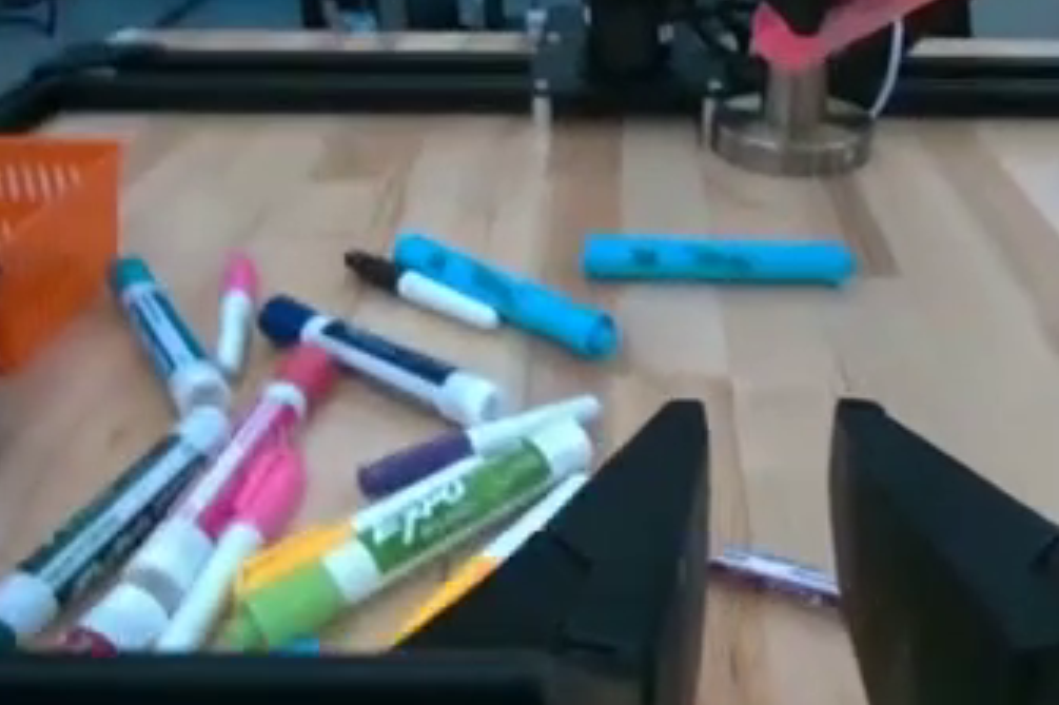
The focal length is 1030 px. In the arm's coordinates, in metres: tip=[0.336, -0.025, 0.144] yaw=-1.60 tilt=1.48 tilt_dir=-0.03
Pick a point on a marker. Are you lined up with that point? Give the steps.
Marker: at (422, 526)
Going straight down, the gripper lands: below the image
Offset right in the image ≈ -0.089 m
Offset up in the image ≈ 0.150 m
Image right, in the arm's axes = (cos(yaw), sin(yaw)) = (cos(-1.60), sin(-1.60)) = (-0.029, -1.000)
Image up, in the arm's axes = (-sin(yaw), cos(yaw)) = (1.000, -0.029)
Move = offset right · image right + offset up · image up = -0.089 · (-0.029, -1.000) + 0.150 · (1.000, -0.029) = (0.153, 0.085) m
Target = tip + move = (0.336, -0.025) + (0.153, 0.085) = (0.489, 0.060) m
Length of the move = √(0.153² + 0.085²) = 0.175 m
Lined up (within 0.02 m)? 0.175 ≥ 0.02, so no
